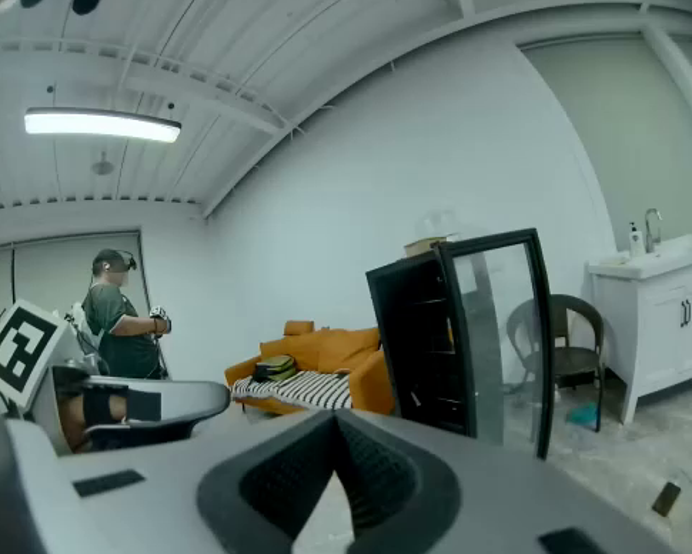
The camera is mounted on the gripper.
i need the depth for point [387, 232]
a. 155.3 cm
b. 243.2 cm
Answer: a
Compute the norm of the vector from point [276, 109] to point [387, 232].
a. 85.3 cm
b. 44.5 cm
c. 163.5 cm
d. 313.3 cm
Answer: c
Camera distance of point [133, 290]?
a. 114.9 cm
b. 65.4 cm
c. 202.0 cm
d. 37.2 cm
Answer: c
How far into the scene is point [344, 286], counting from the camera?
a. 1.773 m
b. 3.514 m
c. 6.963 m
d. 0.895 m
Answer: a
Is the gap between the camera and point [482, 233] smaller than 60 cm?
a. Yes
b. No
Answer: b
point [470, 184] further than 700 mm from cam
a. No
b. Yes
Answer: b
